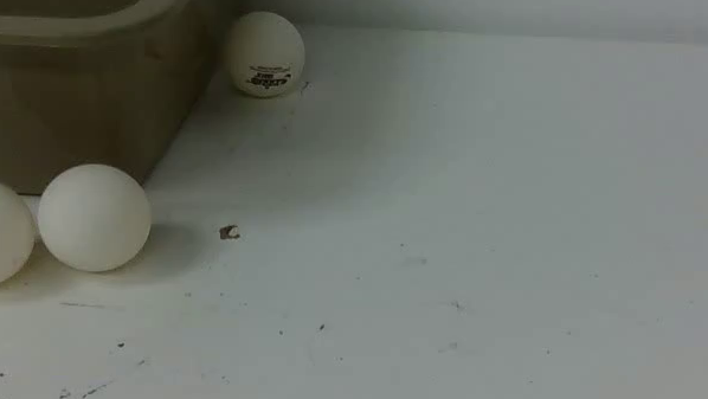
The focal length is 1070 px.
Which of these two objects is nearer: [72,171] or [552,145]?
[72,171]

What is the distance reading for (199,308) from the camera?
1.290ft

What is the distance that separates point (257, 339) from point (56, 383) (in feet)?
0.223

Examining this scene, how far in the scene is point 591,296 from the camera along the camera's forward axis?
38.8 cm

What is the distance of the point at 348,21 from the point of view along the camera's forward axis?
61.2 cm

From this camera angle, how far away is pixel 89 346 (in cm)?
37.7

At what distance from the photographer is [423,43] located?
1.902 feet

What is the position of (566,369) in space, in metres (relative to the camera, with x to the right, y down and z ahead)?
(0.071, 0.057, 0.355)

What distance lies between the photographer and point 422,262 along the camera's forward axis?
412mm

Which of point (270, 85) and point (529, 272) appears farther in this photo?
point (270, 85)

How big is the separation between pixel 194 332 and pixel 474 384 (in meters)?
0.101

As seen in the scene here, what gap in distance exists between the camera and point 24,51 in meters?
0.402

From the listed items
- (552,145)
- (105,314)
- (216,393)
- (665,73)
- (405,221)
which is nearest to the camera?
(216,393)

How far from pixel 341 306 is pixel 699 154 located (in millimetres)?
186

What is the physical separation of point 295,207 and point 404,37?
0.177m

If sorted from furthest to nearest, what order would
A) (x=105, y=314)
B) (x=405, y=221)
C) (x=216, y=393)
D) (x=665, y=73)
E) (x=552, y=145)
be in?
(x=665, y=73) → (x=552, y=145) → (x=405, y=221) → (x=105, y=314) → (x=216, y=393)

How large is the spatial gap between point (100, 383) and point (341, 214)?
0.414 ft

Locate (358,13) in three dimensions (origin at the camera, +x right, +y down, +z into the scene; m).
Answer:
(0.003, -0.104, 0.609)

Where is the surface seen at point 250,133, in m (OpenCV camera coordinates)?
(-0.048, -0.031, 0.504)

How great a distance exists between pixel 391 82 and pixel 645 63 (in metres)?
0.132

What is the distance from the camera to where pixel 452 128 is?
19.70 inches

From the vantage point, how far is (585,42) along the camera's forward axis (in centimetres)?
57.5

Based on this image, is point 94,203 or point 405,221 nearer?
point 94,203
